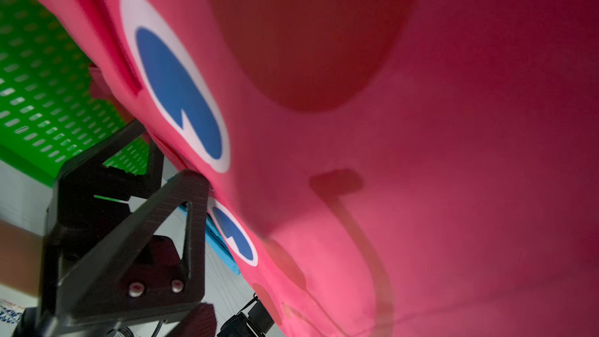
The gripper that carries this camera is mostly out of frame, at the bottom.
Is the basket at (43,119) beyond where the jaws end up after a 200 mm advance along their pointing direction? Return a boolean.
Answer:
False
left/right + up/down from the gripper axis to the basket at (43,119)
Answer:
Move 234 mm to the left and 54 mm up.
